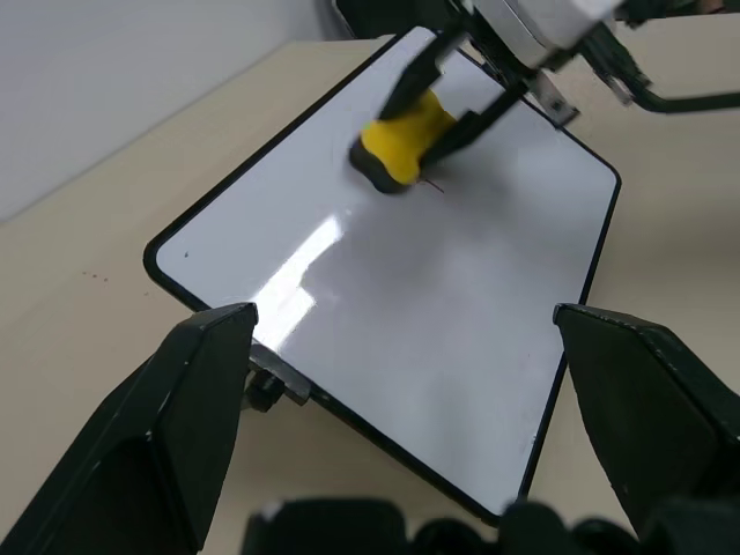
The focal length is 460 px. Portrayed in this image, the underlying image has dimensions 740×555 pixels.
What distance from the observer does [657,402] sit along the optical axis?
6.9 centimetres

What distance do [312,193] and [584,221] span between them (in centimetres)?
19.5

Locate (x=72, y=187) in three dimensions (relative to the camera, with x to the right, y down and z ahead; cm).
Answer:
(-37.1, -11.5, 55.1)

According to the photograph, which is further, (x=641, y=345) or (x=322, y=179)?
(x=322, y=179)

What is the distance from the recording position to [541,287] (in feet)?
0.890

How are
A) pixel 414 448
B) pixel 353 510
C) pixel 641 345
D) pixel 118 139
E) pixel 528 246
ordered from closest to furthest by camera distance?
pixel 353 510 → pixel 641 345 → pixel 414 448 → pixel 528 246 → pixel 118 139

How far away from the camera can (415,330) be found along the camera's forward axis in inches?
8.94

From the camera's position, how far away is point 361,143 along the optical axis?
0.245 meters

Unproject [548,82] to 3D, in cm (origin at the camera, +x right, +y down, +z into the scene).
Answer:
(8.9, -9.9, 22.2)

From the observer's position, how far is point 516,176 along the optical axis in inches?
12.08

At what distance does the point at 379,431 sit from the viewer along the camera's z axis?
199mm

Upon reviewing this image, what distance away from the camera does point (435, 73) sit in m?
0.237

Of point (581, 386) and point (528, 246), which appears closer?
point (581, 386)

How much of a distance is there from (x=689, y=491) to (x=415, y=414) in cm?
15.1

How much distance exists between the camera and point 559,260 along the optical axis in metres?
0.286

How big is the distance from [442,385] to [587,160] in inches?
9.33

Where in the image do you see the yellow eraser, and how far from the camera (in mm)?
(398,145), 248 mm

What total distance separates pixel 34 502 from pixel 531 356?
23.2 centimetres
